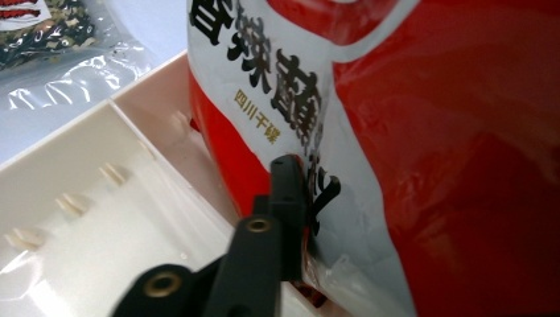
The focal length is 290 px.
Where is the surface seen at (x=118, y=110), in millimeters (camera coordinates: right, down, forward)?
(-79, -24, 139)

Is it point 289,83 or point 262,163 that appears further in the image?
point 262,163

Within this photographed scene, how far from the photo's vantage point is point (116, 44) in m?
0.20

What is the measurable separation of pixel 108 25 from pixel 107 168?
4.87 inches

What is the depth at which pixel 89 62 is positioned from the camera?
0.635ft

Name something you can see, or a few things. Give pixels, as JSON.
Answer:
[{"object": "bag", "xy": [428, 132]}]

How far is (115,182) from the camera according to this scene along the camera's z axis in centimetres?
16.3

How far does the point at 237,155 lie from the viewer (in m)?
0.11

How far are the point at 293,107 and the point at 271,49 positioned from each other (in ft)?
0.06

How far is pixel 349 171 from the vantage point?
0.06 metres

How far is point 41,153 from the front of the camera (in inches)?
4.95

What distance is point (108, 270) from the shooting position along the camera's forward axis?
0.491 feet

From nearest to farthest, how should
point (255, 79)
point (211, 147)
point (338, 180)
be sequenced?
point (338, 180) < point (255, 79) < point (211, 147)

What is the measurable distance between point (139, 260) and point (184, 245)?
24 mm

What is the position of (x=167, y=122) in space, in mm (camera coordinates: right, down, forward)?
(-67, -22, 171)

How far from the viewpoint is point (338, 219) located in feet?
0.21

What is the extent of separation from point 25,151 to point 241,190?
0.10 m
